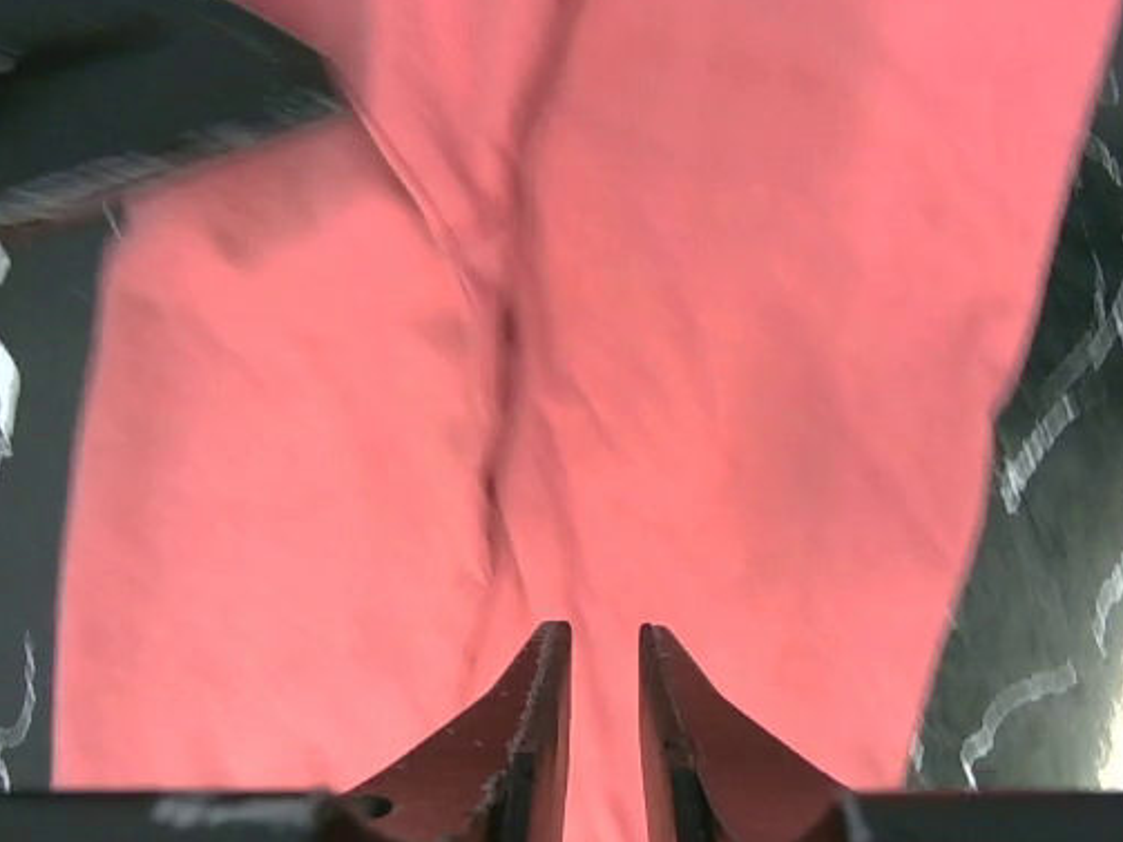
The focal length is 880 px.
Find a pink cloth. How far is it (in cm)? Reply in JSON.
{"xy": [753, 215], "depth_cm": 19.8}
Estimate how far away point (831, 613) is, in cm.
21.5
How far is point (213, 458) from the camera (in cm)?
23.2
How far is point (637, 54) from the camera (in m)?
0.194
